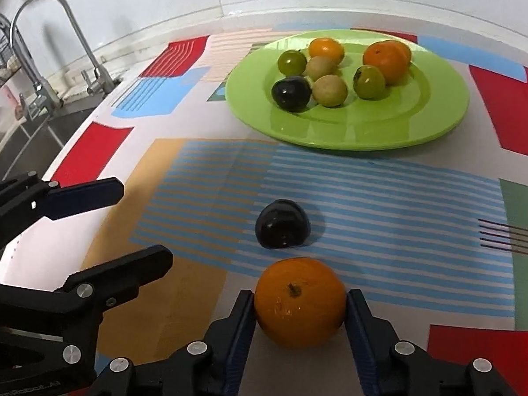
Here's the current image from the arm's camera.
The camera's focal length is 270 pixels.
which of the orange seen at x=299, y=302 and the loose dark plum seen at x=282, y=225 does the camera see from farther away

loose dark plum

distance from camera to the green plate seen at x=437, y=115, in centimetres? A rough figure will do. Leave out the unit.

17

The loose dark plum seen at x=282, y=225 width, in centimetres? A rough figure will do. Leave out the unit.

3

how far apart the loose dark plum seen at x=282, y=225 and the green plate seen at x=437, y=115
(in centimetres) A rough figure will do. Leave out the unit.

14

